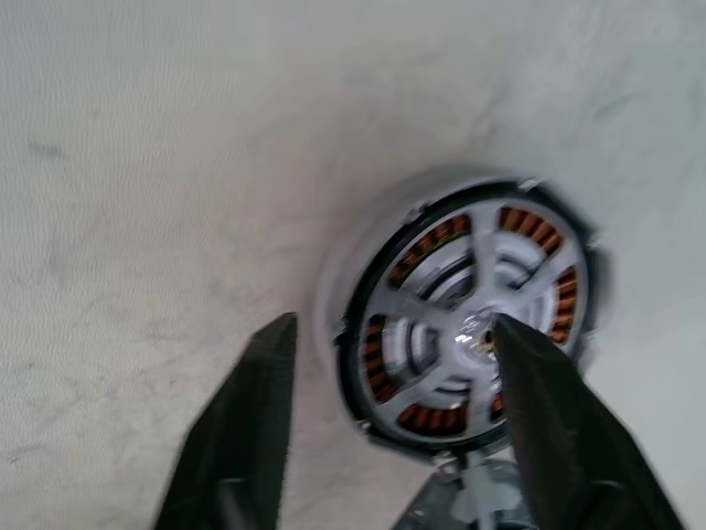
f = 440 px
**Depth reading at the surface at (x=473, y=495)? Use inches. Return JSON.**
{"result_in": 5.0}

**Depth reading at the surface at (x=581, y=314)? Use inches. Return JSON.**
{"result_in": 5.3}

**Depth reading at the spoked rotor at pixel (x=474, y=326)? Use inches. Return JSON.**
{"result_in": 4.8}

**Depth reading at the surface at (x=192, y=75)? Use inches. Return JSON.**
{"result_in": 4.5}

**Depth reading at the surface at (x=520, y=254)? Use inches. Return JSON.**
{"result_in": 4.8}

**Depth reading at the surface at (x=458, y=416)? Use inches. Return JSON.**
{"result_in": 5.2}

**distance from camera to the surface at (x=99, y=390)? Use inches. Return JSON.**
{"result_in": 5.2}

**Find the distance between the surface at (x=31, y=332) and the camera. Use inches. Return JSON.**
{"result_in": 4.7}

